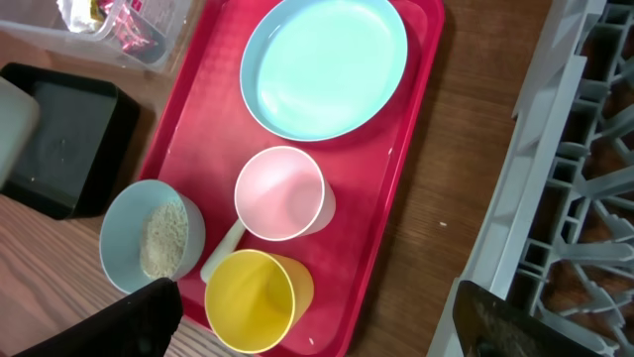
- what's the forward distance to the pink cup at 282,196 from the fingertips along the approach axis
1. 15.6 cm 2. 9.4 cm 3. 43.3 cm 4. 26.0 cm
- 1. 15.6 cm
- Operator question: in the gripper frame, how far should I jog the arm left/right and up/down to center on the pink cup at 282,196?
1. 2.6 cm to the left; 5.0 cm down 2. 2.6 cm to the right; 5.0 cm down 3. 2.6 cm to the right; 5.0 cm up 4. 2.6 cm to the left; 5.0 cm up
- 1. 2.6 cm to the left; 5.0 cm down
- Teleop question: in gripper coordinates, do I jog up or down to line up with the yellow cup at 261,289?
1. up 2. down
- 2. down
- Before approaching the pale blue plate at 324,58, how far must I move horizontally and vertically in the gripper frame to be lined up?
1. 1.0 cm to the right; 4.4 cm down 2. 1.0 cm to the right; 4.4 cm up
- 2. 1.0 cm to the right; 4.4 cm up
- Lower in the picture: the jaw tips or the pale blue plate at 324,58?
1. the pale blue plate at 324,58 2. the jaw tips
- 2. the jaw tips
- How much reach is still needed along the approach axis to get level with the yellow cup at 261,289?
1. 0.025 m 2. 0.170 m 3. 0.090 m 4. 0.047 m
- 2. 0.170 m
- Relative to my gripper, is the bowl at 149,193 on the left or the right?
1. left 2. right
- 1. left
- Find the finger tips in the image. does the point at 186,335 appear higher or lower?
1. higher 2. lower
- 2. lower
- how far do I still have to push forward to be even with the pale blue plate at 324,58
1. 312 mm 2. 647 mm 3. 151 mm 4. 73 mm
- 1. 312 mm
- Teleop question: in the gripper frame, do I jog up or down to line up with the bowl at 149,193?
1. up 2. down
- 2. down
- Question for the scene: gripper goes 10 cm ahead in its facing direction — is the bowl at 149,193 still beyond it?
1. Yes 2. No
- 1. Yes
